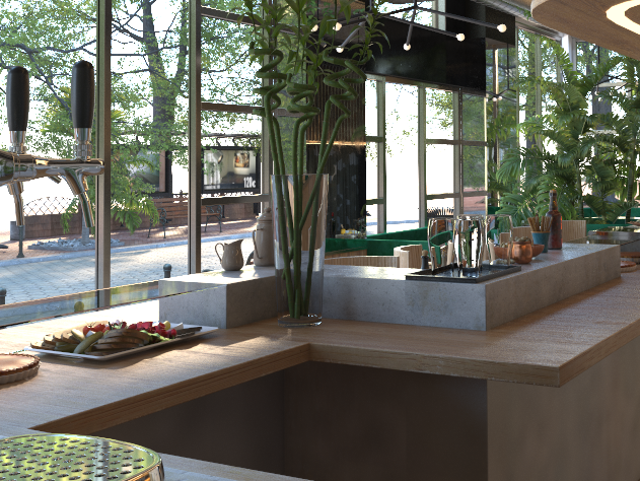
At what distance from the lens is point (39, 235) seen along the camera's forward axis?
661 cm

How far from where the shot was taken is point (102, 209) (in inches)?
275

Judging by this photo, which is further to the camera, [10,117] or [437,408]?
[437,408]

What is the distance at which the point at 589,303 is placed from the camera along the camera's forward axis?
3444 millimetres

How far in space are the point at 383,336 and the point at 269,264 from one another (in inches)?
34.2

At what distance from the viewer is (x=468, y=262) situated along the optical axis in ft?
10.0

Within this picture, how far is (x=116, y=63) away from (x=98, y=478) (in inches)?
247

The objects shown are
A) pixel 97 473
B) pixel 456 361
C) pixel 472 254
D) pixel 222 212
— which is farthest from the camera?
pixel 222 212

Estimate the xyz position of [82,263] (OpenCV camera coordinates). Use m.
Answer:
(-1.70, 0.15, 6.93)

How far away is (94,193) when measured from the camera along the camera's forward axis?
22.9 ft

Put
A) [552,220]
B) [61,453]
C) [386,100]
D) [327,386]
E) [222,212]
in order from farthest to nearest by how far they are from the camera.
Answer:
[386,100] → [222,212] → [552,220] → [327,386] → [61,453]

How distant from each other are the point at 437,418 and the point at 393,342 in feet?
1.40

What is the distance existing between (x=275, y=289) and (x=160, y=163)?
4.33 meters

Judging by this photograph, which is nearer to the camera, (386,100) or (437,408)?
(437,408)

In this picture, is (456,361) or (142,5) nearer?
(456,361)

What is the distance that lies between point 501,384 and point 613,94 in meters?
8.95

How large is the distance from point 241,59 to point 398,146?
290cm

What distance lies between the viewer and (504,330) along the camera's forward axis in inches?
117

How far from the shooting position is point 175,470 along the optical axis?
1.27 m

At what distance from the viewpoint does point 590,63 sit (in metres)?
14.9

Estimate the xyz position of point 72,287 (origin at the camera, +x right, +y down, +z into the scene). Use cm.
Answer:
(-175, 32, 688)

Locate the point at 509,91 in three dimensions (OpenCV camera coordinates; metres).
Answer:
(2.61, -2.04, 12.17)

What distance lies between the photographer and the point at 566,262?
361 cm
